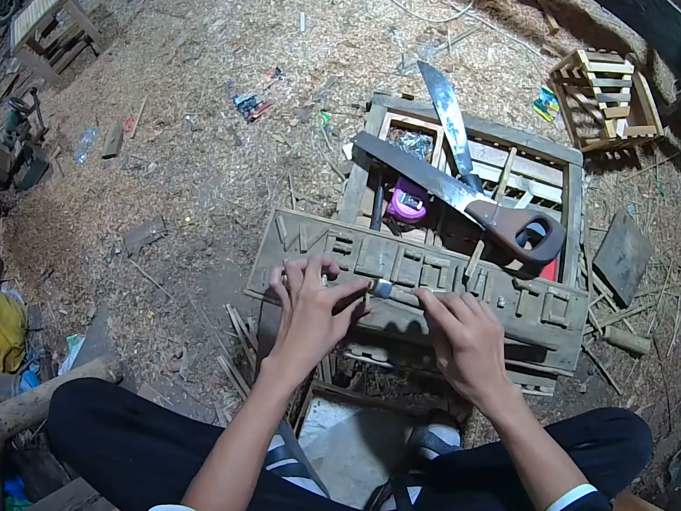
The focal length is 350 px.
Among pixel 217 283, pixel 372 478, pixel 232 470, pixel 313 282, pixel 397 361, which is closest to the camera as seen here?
pixel 232 470

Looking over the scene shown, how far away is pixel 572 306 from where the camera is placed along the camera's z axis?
1.407 feet

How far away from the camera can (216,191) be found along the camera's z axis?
3.074ft

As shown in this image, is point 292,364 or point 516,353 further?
point 516,353

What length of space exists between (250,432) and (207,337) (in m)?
0.593

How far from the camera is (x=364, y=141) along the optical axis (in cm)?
50.8

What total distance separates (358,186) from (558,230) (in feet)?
1.018

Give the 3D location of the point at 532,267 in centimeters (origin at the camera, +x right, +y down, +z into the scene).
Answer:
(28.6, 2.1, 46.1)

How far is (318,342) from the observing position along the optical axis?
386 mm

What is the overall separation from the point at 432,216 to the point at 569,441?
14.84 inches

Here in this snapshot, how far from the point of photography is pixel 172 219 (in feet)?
3.015

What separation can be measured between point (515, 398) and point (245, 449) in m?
0.301

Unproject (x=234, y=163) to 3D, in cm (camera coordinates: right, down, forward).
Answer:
(-30.8, -26.2, 94.8)

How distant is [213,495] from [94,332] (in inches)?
33.13

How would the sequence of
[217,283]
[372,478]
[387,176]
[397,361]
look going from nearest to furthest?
[397,361] < [387,176] < [372,478] < [217,283]

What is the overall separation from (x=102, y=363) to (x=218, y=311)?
0.379m

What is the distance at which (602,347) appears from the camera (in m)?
0.804

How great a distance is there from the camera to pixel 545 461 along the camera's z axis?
0.934 ft

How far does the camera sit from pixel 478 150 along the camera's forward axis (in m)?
0.526

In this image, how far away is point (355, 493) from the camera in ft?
1.898

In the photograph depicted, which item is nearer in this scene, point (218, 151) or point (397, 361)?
point (397, 361)

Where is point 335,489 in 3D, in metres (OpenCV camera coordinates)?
(-0.016, 0.468, 0.580)

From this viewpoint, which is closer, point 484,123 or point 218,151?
point 484,123
